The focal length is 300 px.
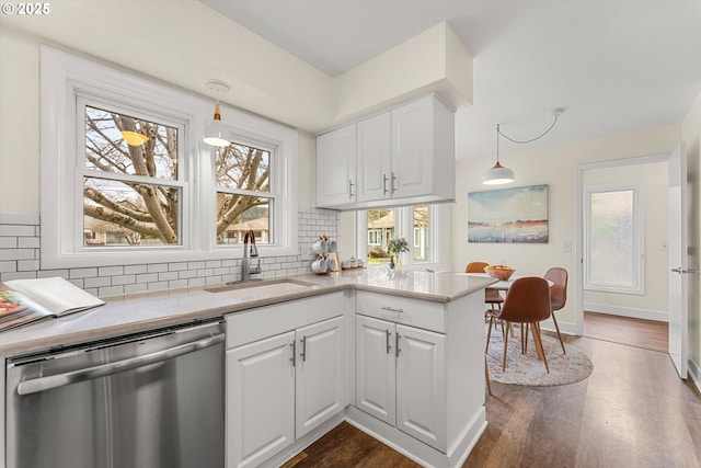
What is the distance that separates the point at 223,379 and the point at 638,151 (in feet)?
15.4

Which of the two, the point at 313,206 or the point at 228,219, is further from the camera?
the point at 313,206

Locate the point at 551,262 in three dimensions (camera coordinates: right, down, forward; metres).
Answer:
(2.72, 0.39, 4.08)

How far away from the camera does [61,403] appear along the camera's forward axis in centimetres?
100

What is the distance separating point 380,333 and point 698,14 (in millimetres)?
2551

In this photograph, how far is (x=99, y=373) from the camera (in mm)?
1054

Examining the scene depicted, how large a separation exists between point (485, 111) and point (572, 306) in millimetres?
2760

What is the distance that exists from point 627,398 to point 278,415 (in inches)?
101

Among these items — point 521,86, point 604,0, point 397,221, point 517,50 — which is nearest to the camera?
point 604,0

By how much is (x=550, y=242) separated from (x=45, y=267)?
4919 millimetres

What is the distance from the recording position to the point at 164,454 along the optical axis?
123 centimetres

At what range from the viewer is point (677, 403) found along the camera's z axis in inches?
87.0

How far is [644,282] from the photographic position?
14.7 feet

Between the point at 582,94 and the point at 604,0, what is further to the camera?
the point at 582,94

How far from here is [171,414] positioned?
4.09ft

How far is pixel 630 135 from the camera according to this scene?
3.51 metres

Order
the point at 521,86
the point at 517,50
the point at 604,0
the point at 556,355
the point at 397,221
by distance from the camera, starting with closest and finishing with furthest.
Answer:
the point at 604,0
the point at 517,50
the point at 521,86
the point at 556,355
the point at 397,221

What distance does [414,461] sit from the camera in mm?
1672

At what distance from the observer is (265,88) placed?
1946mm

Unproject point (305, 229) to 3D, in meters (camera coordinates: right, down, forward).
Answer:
(-0.40, -0.04, 2.64)

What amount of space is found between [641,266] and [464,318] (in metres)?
4.55

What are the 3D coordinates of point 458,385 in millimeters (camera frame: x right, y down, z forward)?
(606, 850, 1696)

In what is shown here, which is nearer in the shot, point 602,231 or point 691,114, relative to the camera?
point 691,114
